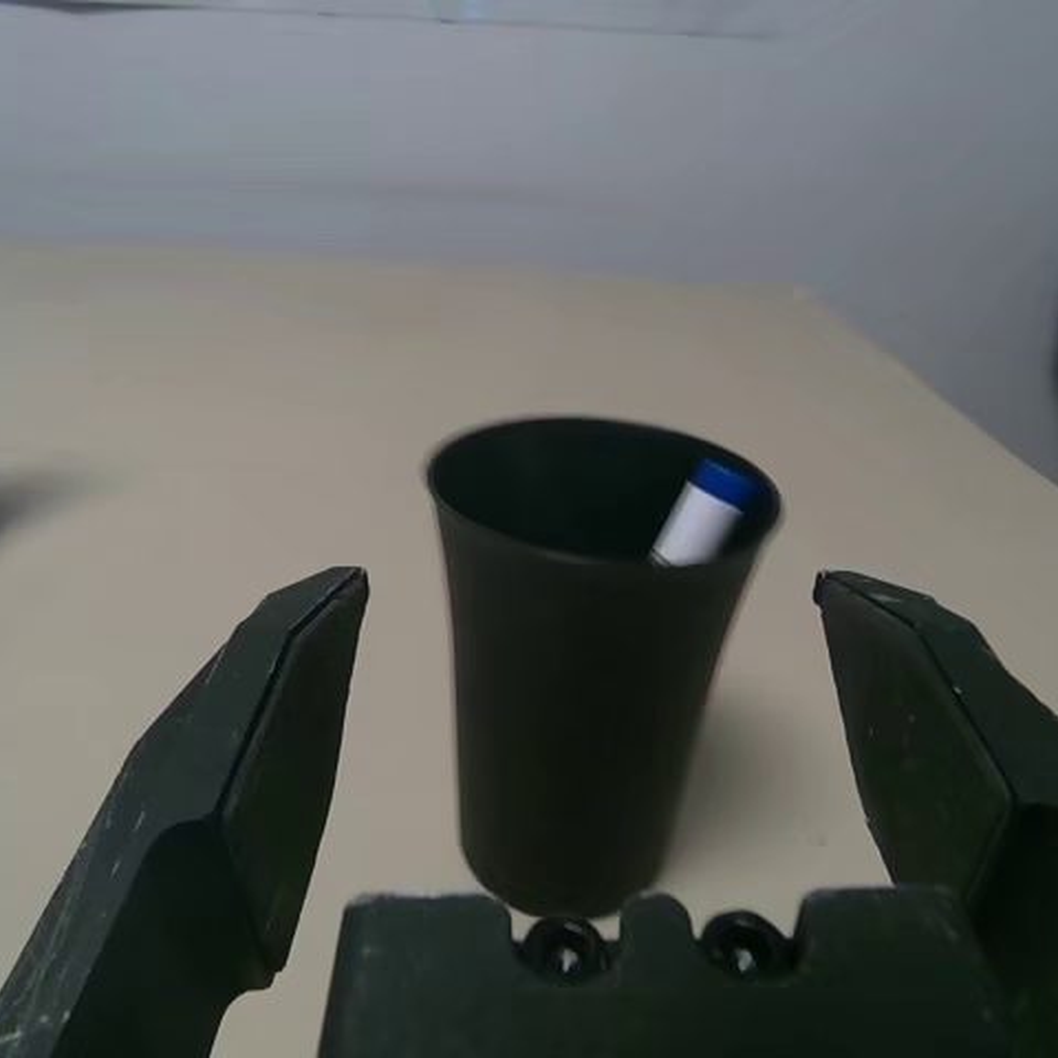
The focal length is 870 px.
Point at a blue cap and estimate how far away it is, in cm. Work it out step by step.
Location: (721, 481)
Endpoints: (698, 469), (751, 496)
Apparent span = √((751 - 698)² + (496 - 469)²) = 59 px
Real span ≈ 1.5 cm
Distance = focal length × real span / apparent span = 870 × 1.5 / 59 = 22.1 cm
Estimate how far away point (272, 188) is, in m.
1.290
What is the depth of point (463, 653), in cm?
21.1
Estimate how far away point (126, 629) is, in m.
0.338
